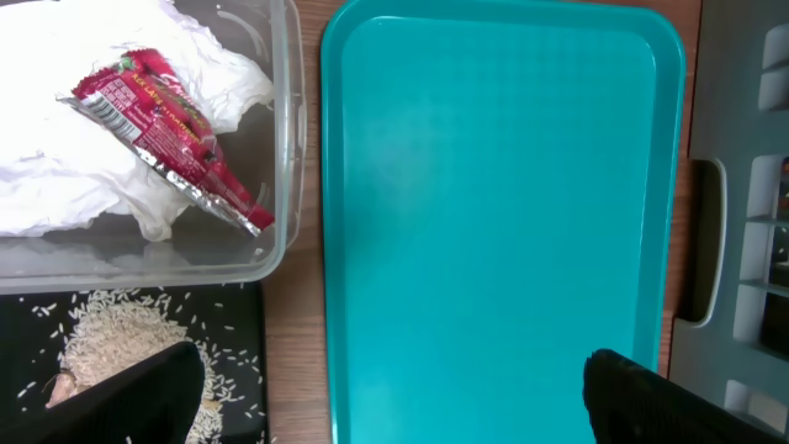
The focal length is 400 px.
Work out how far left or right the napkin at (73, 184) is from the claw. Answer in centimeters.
20.8 centimeters left
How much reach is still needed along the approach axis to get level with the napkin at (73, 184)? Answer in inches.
~6.7 inches
